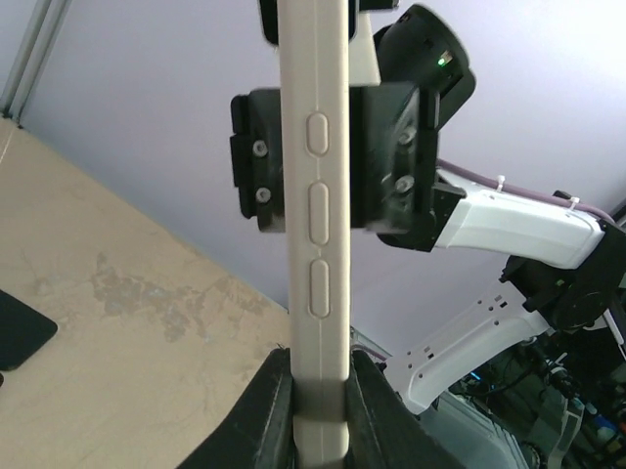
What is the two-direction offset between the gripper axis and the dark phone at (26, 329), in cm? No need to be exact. Shift 30 cm left and 19 cm down.
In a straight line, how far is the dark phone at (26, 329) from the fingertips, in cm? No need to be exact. It measures 43 cm.
